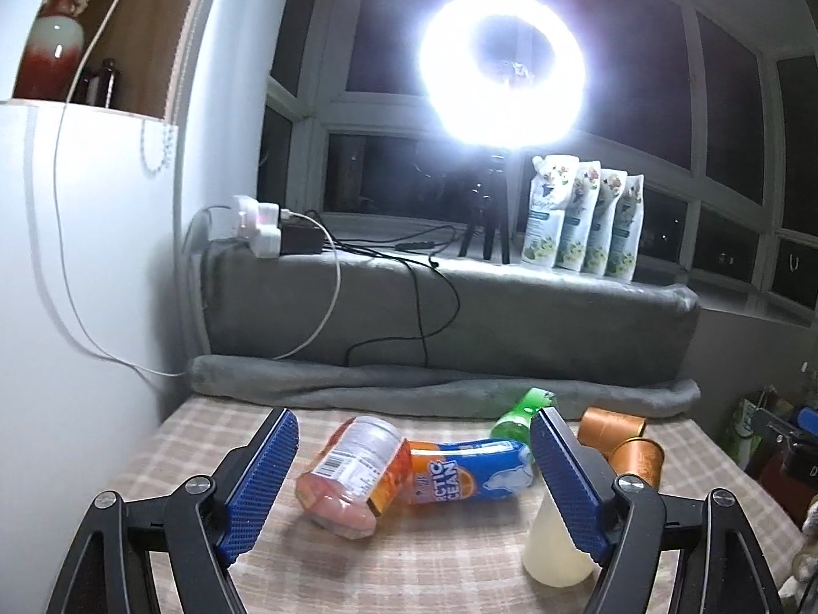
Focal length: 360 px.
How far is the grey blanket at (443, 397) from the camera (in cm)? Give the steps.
Actual span ~ 6.6 cm
Opposite edges: (442, 417), (445, 370)
Apparent span = sqrt((445 - 442)**2 + (417 - 370)**2) = 47 px
Depth = focal length * actual span / apparent span = 360 * 6.6 / 47 = 50.6 cm
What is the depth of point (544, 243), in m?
0.628
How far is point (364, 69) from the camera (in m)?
0.993
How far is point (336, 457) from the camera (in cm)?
27.2
